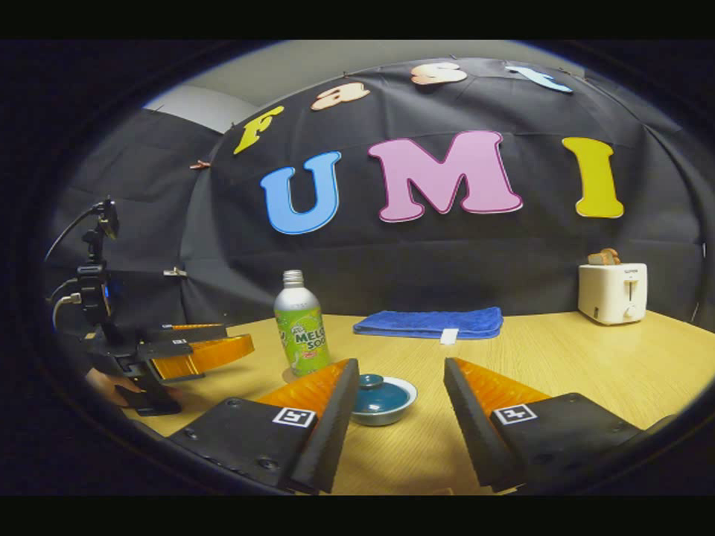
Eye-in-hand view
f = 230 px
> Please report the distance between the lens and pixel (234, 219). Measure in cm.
72.0
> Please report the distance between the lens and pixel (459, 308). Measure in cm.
54.6
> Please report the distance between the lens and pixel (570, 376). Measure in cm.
14.3
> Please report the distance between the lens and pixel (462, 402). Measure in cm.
7.9
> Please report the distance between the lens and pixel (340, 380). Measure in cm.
10.9
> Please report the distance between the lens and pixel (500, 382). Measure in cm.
8.4
